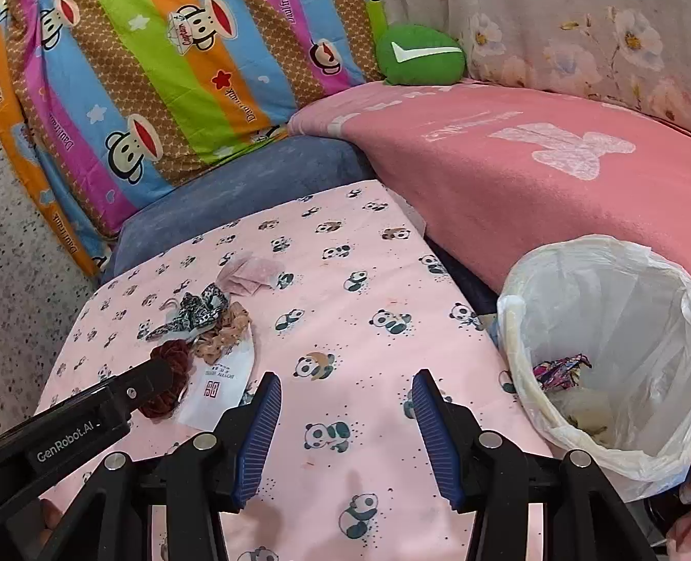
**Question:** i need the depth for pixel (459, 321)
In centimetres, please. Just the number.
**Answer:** 26

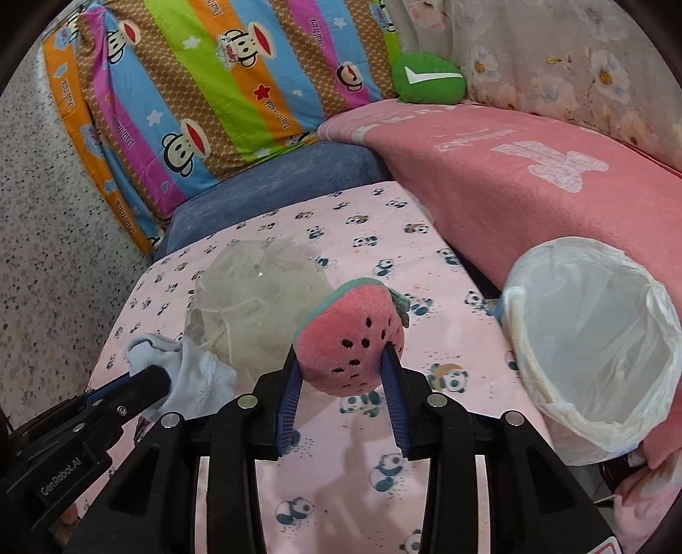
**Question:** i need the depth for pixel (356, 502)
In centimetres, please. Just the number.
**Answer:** 15

